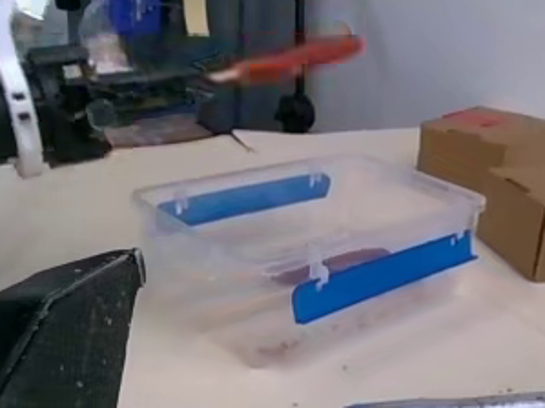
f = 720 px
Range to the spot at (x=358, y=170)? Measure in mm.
558 mm.
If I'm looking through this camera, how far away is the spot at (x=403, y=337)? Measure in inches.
16.6 in.
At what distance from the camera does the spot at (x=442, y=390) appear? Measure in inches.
14.4 in.
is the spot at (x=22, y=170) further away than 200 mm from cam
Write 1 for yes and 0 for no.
1
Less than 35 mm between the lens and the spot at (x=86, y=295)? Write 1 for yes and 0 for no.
0
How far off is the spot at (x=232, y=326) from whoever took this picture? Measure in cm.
42.5 cm.
